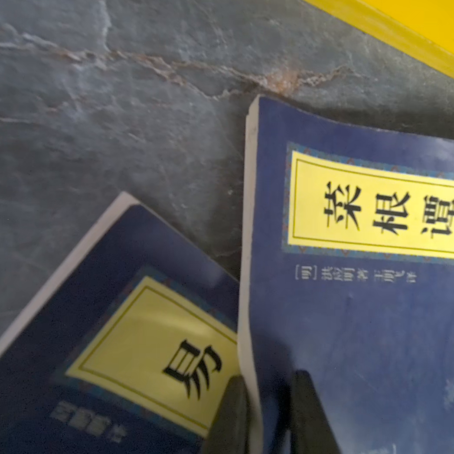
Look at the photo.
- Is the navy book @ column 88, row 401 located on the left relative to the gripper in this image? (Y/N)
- Y
